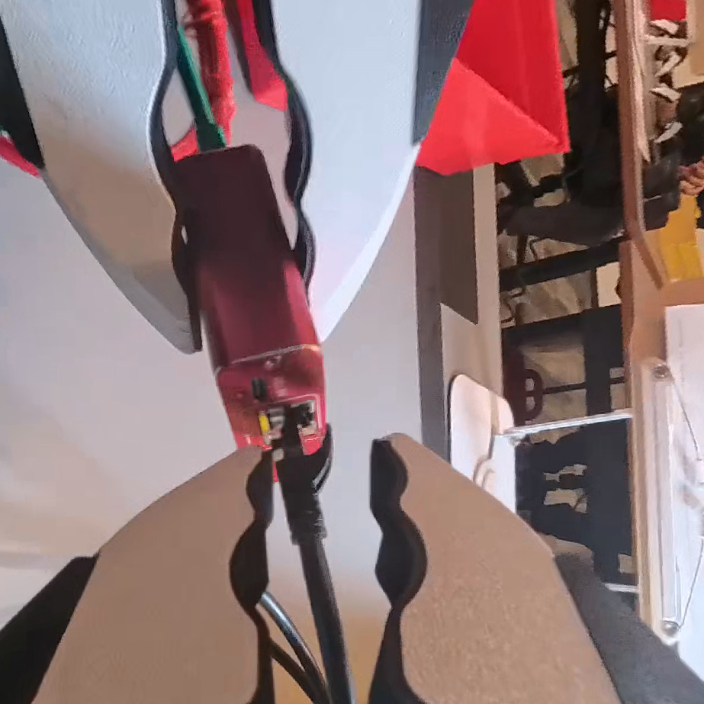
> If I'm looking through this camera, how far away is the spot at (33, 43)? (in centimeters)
11.7 centimeters.
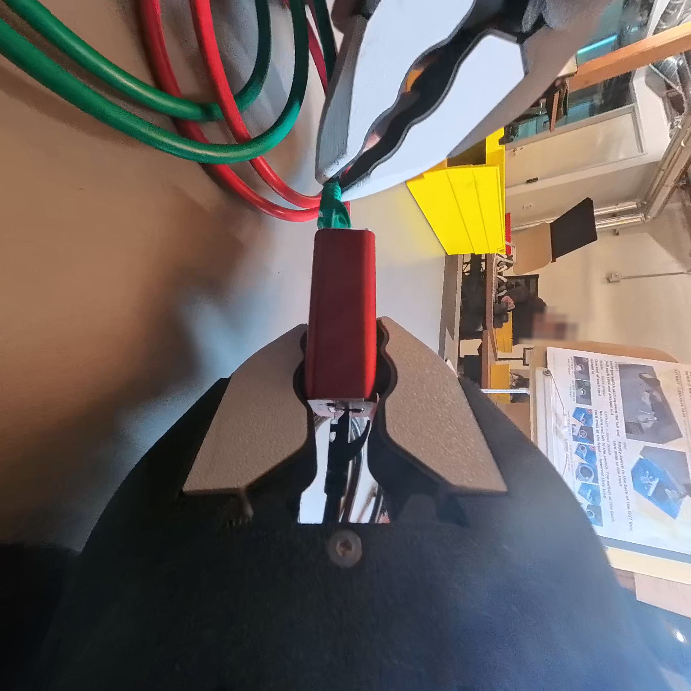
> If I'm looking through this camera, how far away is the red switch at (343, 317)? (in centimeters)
9.6 centimeters.
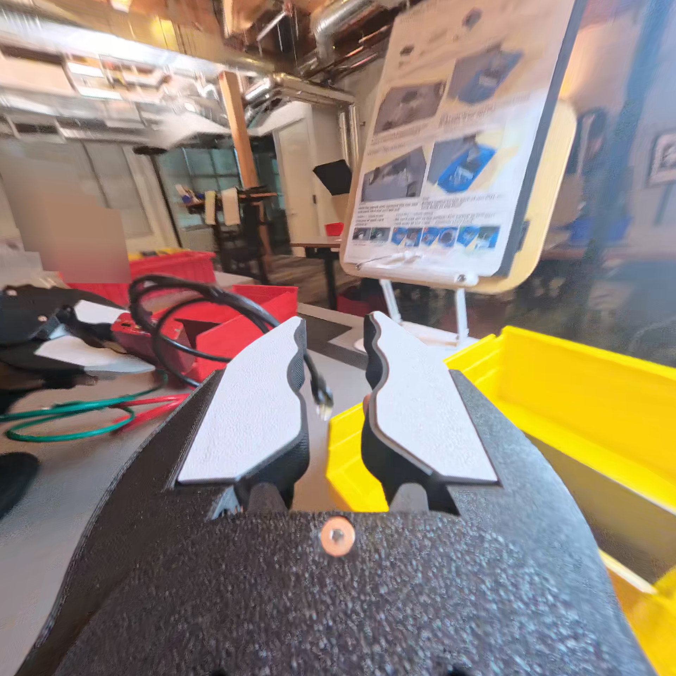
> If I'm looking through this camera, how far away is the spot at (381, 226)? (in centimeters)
50.3 centimeters.
